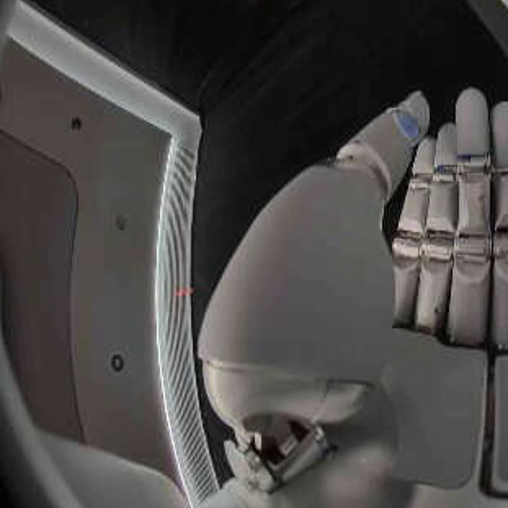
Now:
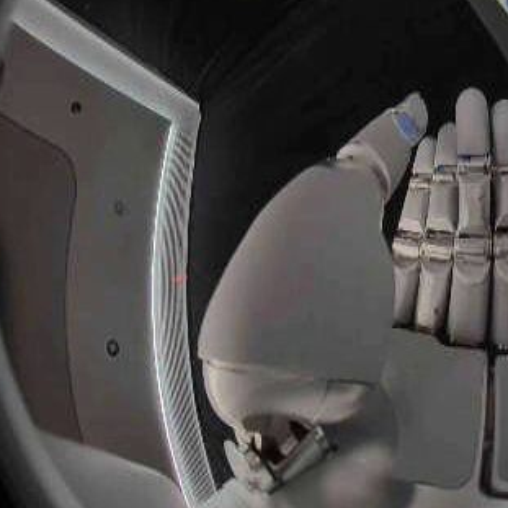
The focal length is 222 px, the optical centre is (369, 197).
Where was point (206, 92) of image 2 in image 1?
[207, 104]
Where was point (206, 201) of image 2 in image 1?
[209, 214]
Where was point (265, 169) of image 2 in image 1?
[267, 179]
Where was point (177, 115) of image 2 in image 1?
[178, 128]
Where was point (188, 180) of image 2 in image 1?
[190, 192]
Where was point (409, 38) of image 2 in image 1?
[408, 42]
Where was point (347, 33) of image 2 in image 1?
[345, 40]
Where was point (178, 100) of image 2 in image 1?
[179, 113]
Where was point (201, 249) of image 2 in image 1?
[205, 261]
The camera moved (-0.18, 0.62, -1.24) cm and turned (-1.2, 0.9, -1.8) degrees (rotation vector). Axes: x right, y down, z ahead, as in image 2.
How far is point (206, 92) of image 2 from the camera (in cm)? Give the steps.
In image 1: (207, 104)
Lens distortion: too large to triangulate
Estimated depth ≈ 169.8 cm
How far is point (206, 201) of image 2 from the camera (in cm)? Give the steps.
In image 1: (209, 214)
Lens distortion: too large to triangulate
Estimated depth ≈ 132.6 cm
